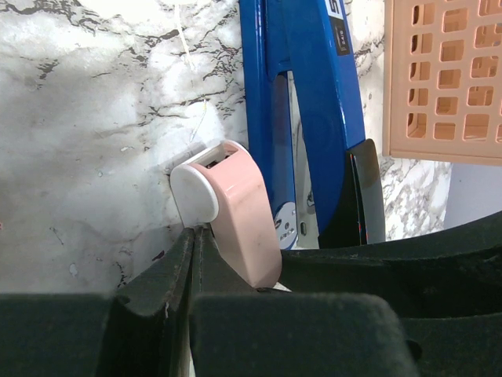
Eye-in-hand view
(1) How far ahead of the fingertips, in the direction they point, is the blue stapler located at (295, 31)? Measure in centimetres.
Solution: 6.4 centimetres
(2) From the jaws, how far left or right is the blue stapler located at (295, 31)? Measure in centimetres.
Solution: 4.4 centimetres to the right
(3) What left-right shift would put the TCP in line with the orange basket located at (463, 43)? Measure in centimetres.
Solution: 19.2 centimetres to the right
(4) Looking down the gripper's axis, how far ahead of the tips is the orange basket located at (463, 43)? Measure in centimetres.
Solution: 15.7 centimetres
